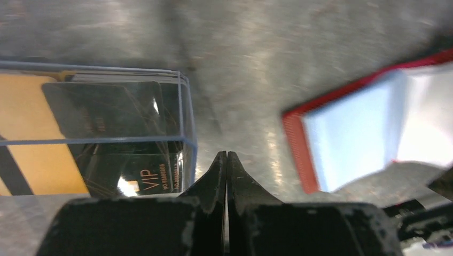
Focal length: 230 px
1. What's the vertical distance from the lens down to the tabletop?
It's 12.6 centimeters up.
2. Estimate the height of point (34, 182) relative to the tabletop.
Its height is 2.0 centimeters.
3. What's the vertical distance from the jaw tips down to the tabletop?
The drop is 2.0 centimeters.
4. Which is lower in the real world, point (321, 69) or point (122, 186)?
Point (321, 69) is lower.
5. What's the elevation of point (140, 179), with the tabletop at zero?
Its height is 2.3 centimeters.
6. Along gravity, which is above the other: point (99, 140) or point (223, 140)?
It's point (99, 140).
